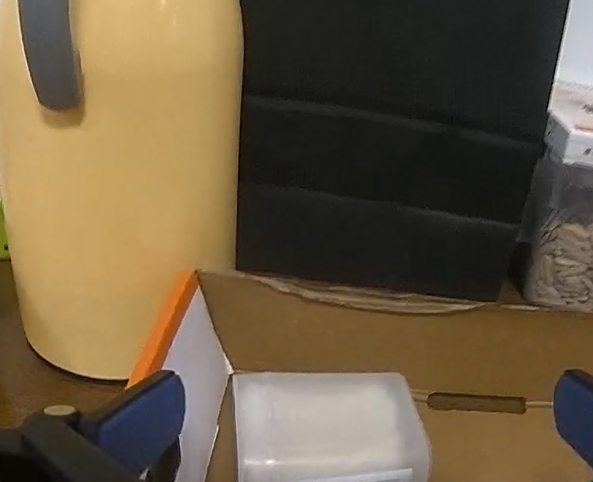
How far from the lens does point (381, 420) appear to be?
0.808ft

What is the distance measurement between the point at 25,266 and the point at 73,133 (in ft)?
0.300

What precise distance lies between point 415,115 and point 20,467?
330mm

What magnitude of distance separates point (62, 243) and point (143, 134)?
0.070 m

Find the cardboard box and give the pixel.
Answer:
(452, 343)

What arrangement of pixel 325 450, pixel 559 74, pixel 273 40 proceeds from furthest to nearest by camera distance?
pixel 559 74 > pixel 273 40 > pixel 325 450

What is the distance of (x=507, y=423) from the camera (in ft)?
0.974

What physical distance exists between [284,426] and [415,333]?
3.53 inches

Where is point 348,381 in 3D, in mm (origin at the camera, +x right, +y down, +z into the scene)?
(23, 66, 265)

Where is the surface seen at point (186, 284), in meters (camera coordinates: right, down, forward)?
(-0.052, 0.021, 0.273)

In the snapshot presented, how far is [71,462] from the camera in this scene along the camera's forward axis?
0.080 meters

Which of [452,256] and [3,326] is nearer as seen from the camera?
[3,326]

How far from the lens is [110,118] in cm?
24.2

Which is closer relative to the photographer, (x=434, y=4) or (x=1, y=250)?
(x=434, y=4)

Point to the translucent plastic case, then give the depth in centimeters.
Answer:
(328, 444), 23.5 centimeters

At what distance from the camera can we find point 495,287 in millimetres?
402

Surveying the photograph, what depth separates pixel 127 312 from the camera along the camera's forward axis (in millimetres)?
289

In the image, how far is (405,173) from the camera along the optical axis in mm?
385

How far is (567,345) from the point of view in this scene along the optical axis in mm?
287
